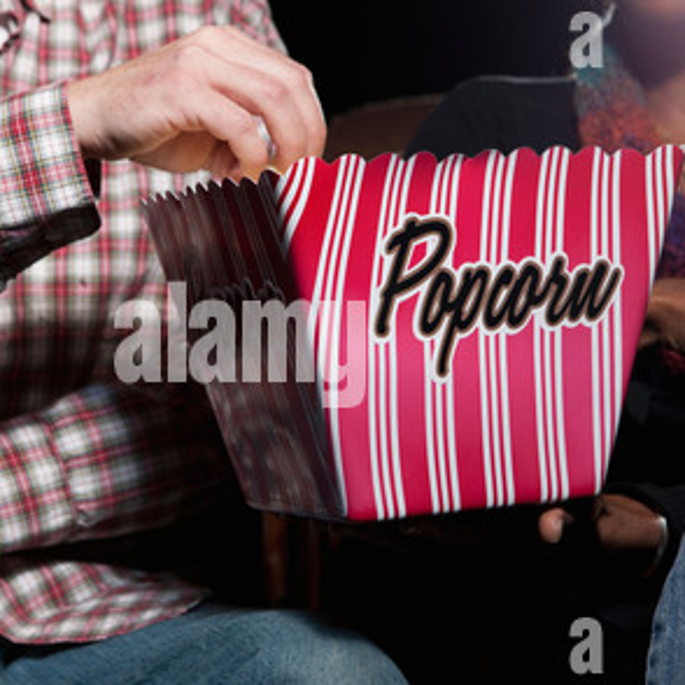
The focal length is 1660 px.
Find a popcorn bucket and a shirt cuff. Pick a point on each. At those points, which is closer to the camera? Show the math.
Popcorn bucket: at (420, 325), depth ~ 85.8 cm
Shirt cuff: at (33, 173), depth ~ 95.0 cm
Compare the depths: 85.8 < 95.0
Closer: popcorn bucket
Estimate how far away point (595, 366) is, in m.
0.894
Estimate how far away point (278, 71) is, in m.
0.933
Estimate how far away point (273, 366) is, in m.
0.884
